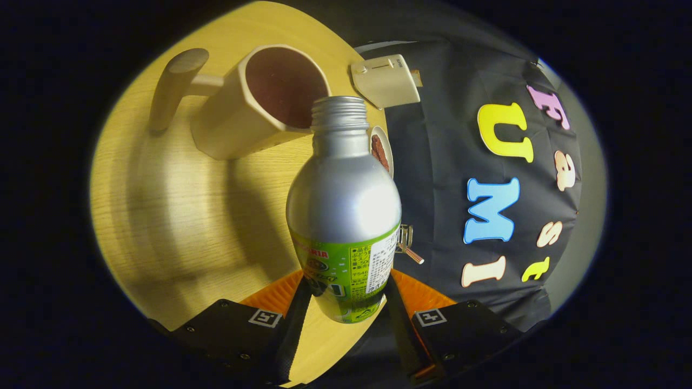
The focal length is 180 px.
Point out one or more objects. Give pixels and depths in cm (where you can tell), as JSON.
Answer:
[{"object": "green label", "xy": [340, 272], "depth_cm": 8.8}, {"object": "wood-grain tabletop", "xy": [178, 216]}]

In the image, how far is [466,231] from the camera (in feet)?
2.06

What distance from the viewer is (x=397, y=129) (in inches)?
26.88

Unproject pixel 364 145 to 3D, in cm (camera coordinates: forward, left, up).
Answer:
(8.3, -0.7, 3.2)

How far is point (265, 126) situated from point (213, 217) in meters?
0.13

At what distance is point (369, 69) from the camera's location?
0.33 m

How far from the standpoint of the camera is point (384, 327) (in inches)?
23.18

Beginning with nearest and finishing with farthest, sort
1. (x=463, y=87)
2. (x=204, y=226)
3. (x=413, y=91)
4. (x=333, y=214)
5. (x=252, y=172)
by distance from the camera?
(x=333, y=214) < (x=204, y=226) < (x=252, y=172) < (x=413, y=91) < (x=463, y=87)

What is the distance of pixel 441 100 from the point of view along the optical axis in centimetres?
56.4

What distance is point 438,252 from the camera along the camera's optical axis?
68.7 centimetres

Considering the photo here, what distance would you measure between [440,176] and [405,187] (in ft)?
0.52

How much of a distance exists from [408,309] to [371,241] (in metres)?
0.06

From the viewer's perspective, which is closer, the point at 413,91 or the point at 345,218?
the point at 345,218

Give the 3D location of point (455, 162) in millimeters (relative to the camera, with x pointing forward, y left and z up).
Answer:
(614, -423, 183)

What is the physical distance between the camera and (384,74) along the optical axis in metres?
0.33

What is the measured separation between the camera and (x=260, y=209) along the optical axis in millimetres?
194

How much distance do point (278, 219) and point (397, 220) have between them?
0.567 feet

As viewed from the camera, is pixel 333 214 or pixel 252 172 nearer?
pixel 333 214
